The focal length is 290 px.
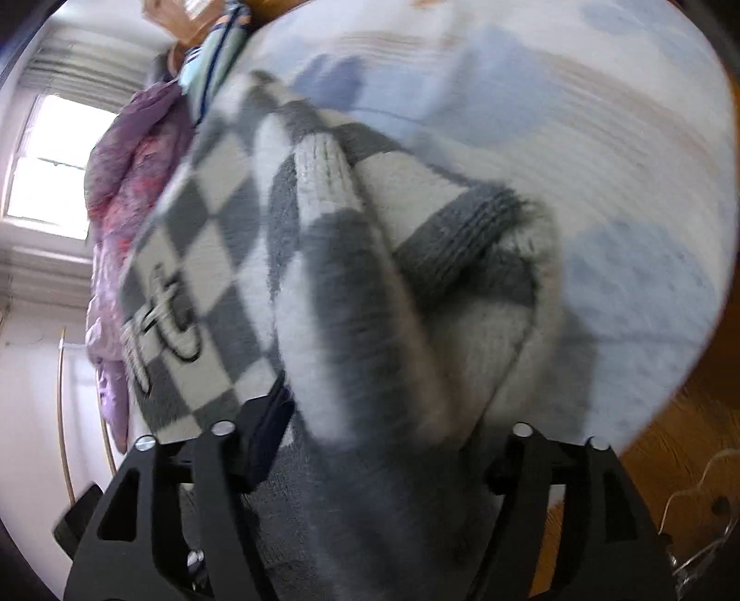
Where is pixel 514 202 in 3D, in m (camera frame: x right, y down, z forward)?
(0.046, -0.032, 0.077)

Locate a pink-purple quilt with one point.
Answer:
(125, 176)

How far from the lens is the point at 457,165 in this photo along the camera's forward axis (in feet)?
0.427

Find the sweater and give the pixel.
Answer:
(324,278)

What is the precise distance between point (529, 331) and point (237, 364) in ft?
0.460

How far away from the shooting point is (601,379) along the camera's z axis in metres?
0.083

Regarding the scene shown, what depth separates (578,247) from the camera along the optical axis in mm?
96

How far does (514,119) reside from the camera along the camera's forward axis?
11.7 cm

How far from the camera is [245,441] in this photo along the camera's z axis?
68 mm

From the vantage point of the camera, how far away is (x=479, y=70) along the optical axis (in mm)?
125

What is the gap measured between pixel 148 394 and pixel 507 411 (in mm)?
246

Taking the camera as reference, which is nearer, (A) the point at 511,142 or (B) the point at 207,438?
(B) the point at 207,438

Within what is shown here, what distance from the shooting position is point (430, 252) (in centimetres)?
7.9

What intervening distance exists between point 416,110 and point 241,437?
0.627 ft

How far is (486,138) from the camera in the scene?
12.5cm

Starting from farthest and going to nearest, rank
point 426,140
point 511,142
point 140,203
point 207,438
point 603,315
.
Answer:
point 140,203 > point 426,140 > point 511,142 > point 603,315 > point 207,438

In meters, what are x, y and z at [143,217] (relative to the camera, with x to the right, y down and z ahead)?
(-0.570, -0.216, 0.527)

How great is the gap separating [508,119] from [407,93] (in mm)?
75

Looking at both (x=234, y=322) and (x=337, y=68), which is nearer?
(x=234, y=322)
